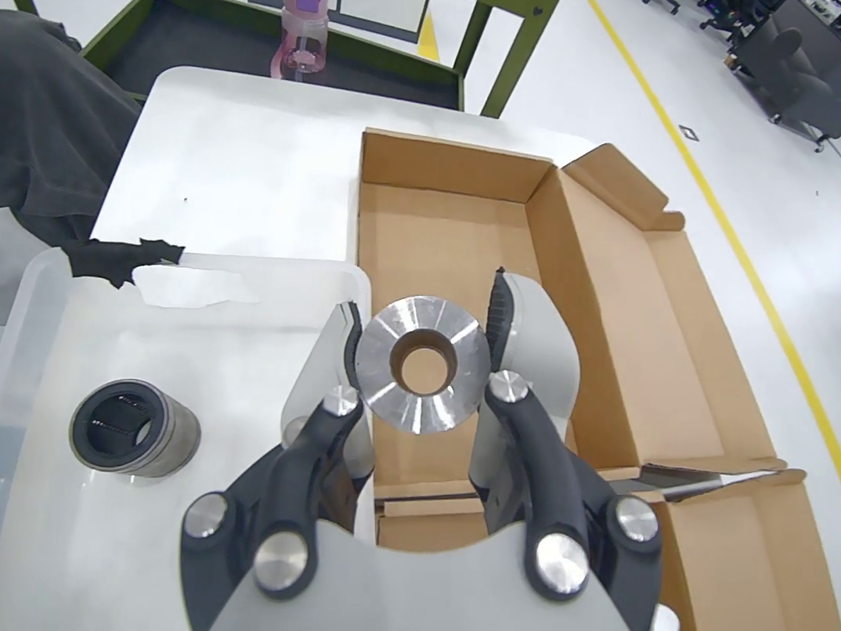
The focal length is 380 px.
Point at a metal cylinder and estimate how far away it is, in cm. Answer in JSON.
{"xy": [128, 427], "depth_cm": 22.7}
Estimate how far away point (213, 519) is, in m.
0.067
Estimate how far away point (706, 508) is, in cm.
30.6
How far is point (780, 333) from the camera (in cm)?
147.7
